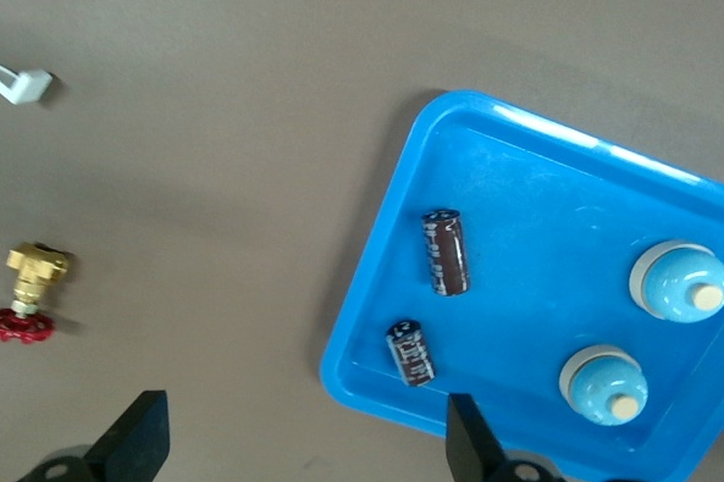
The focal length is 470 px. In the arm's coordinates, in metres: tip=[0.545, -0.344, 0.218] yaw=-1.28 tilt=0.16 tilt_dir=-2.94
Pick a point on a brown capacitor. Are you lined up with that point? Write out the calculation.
Brown capacitor: pixel (443, 233)
Where the gripper would land: (328, 246)
Gap right in the picture ≈ 0.086 m
Gap up in the picture ≈ 0.018 m
Picture right, in the arm's axes = (cos(yaw), sin(yaw)) = (cos(-1.28), sin(-1.28)) = (0.287, -0.958)
Picture up, in the arm's axes = (-sin(yaw), cos(yaw)) = (0.958, 0.287)
Move = gap right × picture right + gap up × picture up = 0.086 × (0.287, -0.958) + 0.018 × (0.958, 0.287) = (0.042, -0.077) m
Target = tip + move = (0.545, -0.344) + (0.042, -0.077) = (0.587, -0.421) m
Distance to move = √(0.042² + (-0.077)²) = 0.088 m
Lined up (within 0.02 m)? 0.088 ≥ 0.02, so no
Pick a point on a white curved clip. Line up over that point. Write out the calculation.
White curved clip: pixel (25, 87)
Where the gripper would land: (328, 246)
Gap right in the picture ≈ -0.208 m
Gap up in the picture ≈ 0.127 m
Picture right, in the arm's axes = (cos(yaw), sin(yaw)) = (cos(-1.28), sin(-1.28)) = (0.287, -0.958)
Picture up, in the arm's axes = (-sin(yaw), cos(yaw)) = (0.958, 0.287)
Move = gap right × picture right + gap up × picture up = -0.208 × (0.287, -0.958) + 0.127 × (0.958, 0.287) = (0.062, 0.236) m
Target = tip + move = (0.545, -0.344) + (0.062, 0.236) = (0.607, -0.108) m
Distance to move = √(0.062² + 0.236²) = 0.244 m
Lined up already (within 0.02 m)? 0.244 ≥ 0.02, so no
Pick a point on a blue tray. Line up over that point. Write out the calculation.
Blue tray: pixel (562, 206)
Where the gripper would land: (328, 246)
Gap right in the picture ≈ 0.183 m
Gap up in the picture ≈ 0.031 m
Picture right, in the arm's axes = (cos(yaw), sin(yaw)) = (cos(-1.28), sin(-1.28)) = (0.287, -0.958)
Picture up, in the arm's axes = (-sin(yaw), cos(yaw)) = (0.958, 0.287)
Move = gap right × picture right + gap up × picture up = 0.183 × (0.287, -0.958) + 0.031 × (0.958, 0.287) = (0.082, -0.166) m
Target = tip + move = (0.545, -0.344) + (0.082, -0.166) = (0.627, -0.510) m
Distance to move = √(0.082² + (-0.166)²) = 0.185 m
Lined up already (within 0.02 m)? 0.185 ≥ 0.02, so no
